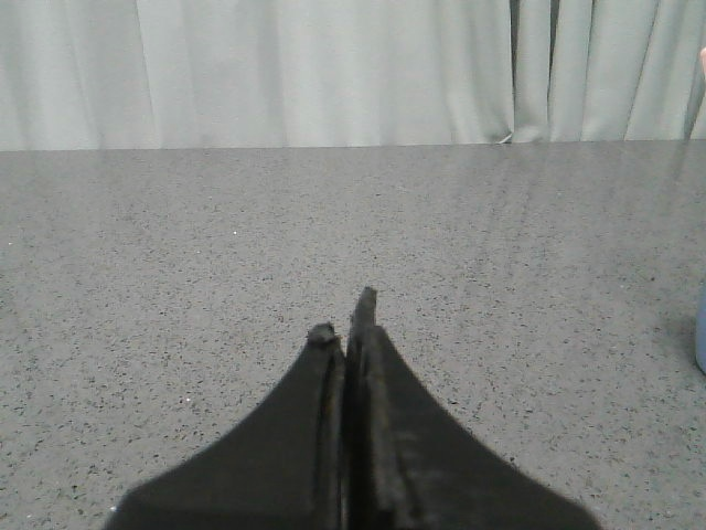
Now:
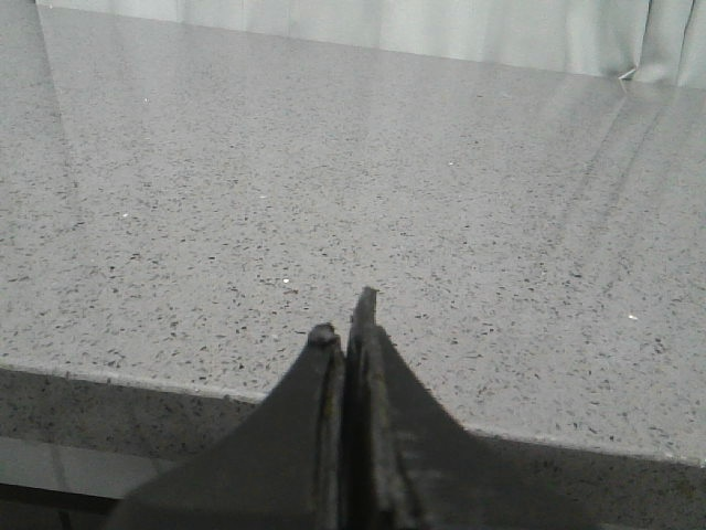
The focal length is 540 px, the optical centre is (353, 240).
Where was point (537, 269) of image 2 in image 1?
hidden
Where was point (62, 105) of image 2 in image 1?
[0, 294]
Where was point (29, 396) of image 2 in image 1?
out of view
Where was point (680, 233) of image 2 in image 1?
[537, 332]
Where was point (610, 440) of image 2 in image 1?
out of view
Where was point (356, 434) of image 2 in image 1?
on the gripper
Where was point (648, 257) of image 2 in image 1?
[509, 367]
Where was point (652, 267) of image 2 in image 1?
[512, 378]
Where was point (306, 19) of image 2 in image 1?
[215, 131]
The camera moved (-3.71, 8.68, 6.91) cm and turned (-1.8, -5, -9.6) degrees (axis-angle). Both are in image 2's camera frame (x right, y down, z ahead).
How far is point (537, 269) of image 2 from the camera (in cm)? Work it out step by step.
Match in image 1: hidden, so can't triangulate
Estimated depth ≈ 27.8 cm
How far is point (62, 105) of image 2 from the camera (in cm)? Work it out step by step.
Match in image 1: (0, 294)
Lens distortion: small
Corrected for the turn = (0, 294) rotated by (1.8, 5, 9.6) degrees = (62, 222)
Parallax in y = 222 - 105 = 117 px
Pixels from centre = 222 - 240 = -18 px
Depth = (focal length · move down - pixels from centre · move ahead) / parallax = (540 · 8.68 - (-18) · 6.91) / 117 = (4687.2 - (-124.38)) / 117 = 4811.58 / 117 = 41.1 cm
